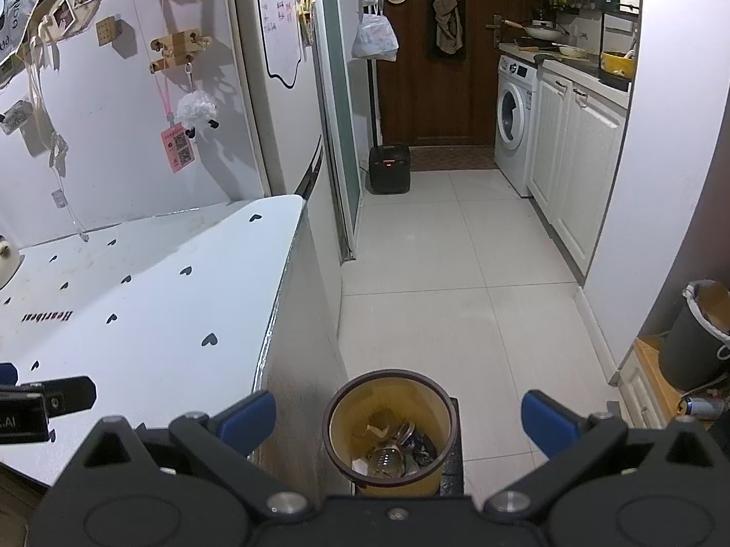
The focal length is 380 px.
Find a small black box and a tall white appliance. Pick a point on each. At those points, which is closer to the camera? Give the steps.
Small black box: at (389, 162), depth ≈ 220.9 cm
Tall white appliance: at (292, 135), depth ≈ 88.1 cm
Comparison: 88.1 < 220.9
Answer: tall white appliance
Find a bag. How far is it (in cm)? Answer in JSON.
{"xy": [374, 42], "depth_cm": 177.4}
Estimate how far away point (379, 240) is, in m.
1.979
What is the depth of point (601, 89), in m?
1.114
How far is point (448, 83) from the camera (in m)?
2.483
